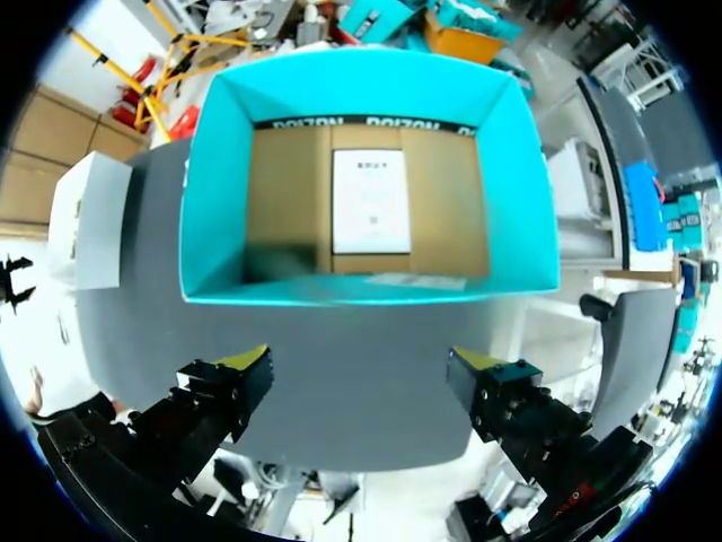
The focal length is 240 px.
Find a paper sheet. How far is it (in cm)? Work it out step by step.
Pixel: (370, 200)
Endpoints: (333, 202), (409, 200)
Size in pixels = √((409 - 333)² + (202 - 200)²) = 76 px
Real size ≈ 11.3 cm
Depth = focal length × real size / size in pixels = 240 × 11.3 / 76 = 35.7 cm
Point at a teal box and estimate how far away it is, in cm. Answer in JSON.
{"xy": [361, 97], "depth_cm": 28.0}
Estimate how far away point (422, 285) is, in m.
0.257
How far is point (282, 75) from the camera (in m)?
0.224
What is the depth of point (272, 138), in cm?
34.2
